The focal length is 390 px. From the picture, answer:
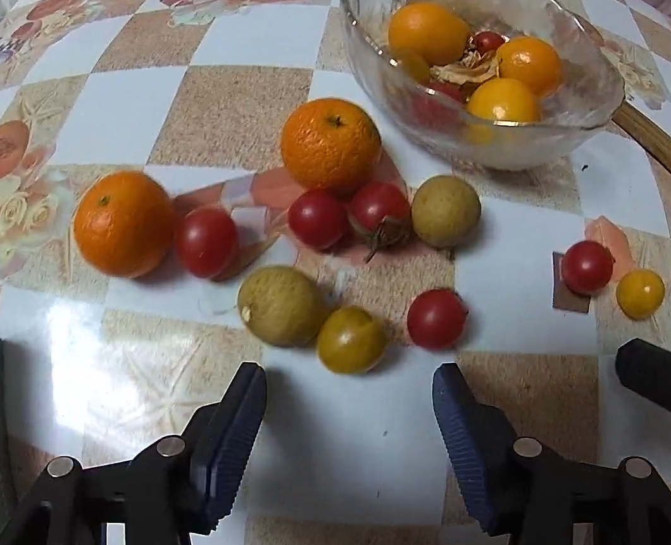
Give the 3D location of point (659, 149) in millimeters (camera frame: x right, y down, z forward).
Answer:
(190, -72, 162)

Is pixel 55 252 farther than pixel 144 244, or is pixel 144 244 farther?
pixel 55 252

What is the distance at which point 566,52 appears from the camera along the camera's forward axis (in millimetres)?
147

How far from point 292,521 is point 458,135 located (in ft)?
0.468

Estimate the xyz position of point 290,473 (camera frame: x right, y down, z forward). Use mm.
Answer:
(-15, 66, 116)

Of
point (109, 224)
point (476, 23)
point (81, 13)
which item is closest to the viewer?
point (109, 224)

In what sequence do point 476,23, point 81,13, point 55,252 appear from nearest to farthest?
point 55,252 < point 476,23 < point 81,13

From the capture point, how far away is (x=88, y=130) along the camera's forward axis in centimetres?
15.9

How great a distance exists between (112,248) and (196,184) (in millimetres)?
49

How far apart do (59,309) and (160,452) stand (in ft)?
0.332

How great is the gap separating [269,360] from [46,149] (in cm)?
16.2

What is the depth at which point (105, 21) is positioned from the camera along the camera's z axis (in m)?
0.191

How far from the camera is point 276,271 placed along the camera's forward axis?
115mm

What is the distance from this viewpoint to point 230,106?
16.4cm

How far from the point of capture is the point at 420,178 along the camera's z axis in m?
0.154

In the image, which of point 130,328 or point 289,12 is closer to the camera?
point 130,328

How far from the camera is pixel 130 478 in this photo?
0.059 meters

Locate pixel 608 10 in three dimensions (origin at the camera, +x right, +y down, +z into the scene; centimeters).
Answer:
(23.4, -22.7, 21.7)

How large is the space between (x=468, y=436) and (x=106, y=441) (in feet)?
0.400

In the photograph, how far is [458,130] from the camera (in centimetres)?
12.1

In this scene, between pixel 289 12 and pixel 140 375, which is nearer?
pixel 140 375

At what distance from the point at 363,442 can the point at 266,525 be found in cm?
4.4

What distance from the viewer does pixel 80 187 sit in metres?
0.148
